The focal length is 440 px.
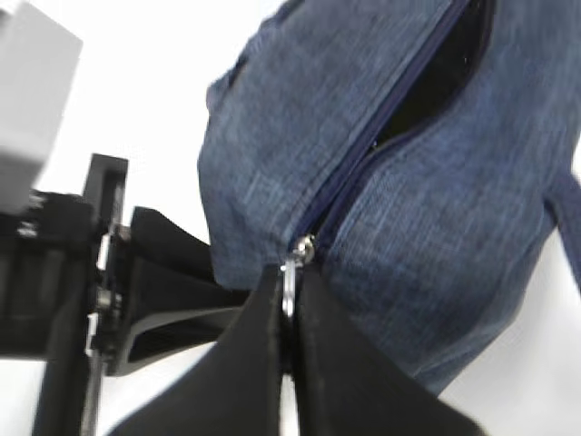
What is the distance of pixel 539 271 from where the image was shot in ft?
1.018

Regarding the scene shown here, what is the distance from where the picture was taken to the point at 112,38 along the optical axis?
21.08 inches

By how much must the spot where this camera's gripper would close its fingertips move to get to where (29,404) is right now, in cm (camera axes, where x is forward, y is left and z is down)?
(20.4, 19.0, 12.2)

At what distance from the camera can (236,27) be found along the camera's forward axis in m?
0.505

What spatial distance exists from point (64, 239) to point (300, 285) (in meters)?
0.109

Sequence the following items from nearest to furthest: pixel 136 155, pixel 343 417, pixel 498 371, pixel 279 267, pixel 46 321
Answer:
pixel 343 417 → pixel 279 267 → pixel 46 321 → pixel 498 371 → pixel 136 155

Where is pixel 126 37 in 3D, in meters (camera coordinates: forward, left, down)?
(0.531, 0.196, -0.194)

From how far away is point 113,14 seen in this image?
56.0 cm

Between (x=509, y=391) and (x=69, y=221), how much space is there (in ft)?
0.870

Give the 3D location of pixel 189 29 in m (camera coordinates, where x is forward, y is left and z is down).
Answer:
(0.518, 0.119, -0.199)

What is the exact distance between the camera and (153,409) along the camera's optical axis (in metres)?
0.061

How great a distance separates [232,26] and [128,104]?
14.6 centimetres

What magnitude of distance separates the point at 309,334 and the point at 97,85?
491mm

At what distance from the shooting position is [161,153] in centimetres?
42.7

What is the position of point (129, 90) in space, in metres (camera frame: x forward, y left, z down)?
(0.482, 0.176, -0.120)

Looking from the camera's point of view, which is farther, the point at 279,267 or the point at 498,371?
the point at 498,371

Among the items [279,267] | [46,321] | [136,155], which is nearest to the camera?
[279,267]

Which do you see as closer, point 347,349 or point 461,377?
point 347,349

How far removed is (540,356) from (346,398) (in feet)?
0.895

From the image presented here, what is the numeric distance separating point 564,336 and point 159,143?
0.366 m

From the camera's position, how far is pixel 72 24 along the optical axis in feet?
1.860

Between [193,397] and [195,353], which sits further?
[195,353]

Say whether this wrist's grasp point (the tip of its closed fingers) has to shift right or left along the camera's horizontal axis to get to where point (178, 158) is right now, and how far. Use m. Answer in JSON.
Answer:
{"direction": "left", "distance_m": 0.107}

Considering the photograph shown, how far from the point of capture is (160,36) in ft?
1.709

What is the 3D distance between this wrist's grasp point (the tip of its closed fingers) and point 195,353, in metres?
0.228

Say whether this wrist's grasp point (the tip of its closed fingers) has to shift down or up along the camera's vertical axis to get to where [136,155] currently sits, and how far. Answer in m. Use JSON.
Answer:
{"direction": "up", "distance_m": 0.070}

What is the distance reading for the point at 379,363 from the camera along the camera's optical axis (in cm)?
7.4
